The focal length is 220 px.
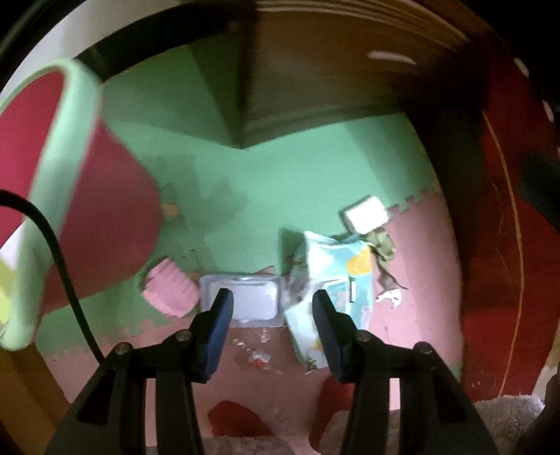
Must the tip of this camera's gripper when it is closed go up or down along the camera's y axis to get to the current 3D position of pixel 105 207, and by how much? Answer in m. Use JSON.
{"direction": "up", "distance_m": 0.061}

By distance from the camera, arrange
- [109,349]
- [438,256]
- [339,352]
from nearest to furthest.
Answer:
[339,352] → [109,349] → [438,256]

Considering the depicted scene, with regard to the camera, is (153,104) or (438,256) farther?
(438,256)

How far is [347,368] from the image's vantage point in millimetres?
66

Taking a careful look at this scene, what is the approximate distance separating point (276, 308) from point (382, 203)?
10.41 inches

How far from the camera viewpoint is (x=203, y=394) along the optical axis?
1.001 feet

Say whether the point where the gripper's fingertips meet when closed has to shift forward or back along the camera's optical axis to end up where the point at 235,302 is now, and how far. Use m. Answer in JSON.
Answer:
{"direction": "forward", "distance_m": 0.158}

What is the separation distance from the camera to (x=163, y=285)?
27.7 cm

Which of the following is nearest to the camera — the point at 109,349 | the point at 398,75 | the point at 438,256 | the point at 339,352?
the point at 339,352

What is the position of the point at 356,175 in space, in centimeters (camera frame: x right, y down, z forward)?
(15.0, -11.2, 35.2)

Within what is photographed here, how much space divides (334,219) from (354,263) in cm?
8.1

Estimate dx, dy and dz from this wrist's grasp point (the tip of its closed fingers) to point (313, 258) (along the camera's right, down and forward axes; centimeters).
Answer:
(5.5, -0.8, 15.1)

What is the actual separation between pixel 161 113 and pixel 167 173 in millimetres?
130

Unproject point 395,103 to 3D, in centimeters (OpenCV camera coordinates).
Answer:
(25.6, -27.9, 32.8)

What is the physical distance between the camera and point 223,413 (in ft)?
0.939

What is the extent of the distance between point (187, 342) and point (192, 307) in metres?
0.244

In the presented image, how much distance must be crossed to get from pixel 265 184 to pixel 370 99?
0.244 metres

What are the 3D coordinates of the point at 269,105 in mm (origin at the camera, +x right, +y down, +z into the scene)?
(-3, -163, 229)

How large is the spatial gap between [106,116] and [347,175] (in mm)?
502

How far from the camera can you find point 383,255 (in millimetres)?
349

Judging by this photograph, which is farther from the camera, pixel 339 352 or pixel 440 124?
pixel 440 124

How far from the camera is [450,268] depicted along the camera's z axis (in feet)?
1.262

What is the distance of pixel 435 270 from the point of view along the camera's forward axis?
376 millimetres

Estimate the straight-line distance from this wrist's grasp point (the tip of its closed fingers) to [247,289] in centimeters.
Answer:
16.8

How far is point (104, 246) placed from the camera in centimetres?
15.5

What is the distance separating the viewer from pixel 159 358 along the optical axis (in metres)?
0.063

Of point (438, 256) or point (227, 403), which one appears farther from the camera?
point (438, 256)
